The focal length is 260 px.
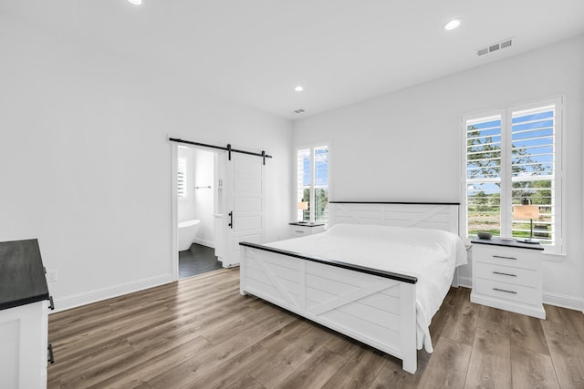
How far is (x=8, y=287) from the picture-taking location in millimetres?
1050

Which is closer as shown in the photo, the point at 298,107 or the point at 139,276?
the point at 139,276

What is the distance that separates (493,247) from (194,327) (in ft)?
10.6

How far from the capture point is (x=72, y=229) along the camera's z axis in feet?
9.37

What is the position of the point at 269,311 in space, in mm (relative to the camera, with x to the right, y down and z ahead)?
(-238, 1241, 2762)

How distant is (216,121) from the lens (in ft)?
14.0

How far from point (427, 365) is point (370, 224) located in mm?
2371

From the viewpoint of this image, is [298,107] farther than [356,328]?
Yes

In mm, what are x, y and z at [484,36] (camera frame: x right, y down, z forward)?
(2034, -1672, 2752)

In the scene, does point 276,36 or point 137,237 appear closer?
point 276,36

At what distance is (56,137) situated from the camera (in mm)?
2746

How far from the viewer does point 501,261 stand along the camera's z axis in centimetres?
281

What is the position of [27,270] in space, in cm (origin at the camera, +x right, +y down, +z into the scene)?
(-133, 38, 131)

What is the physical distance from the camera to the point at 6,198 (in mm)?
2486

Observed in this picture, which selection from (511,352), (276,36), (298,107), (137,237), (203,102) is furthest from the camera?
(298,107)

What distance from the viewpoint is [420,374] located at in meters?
1.79

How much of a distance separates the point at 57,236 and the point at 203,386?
7.67ft

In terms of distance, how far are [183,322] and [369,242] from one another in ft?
7.50

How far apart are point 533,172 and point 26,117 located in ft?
18.0

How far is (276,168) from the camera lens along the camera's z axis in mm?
5348

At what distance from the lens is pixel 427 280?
2.11m

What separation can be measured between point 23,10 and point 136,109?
1.22 m

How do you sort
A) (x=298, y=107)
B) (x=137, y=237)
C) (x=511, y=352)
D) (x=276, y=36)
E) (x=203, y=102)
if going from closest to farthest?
(x=511, y=352) → (x=276, y=36) → (x=137, y=237) → (x=203, y=102) → (x=298, y=107)
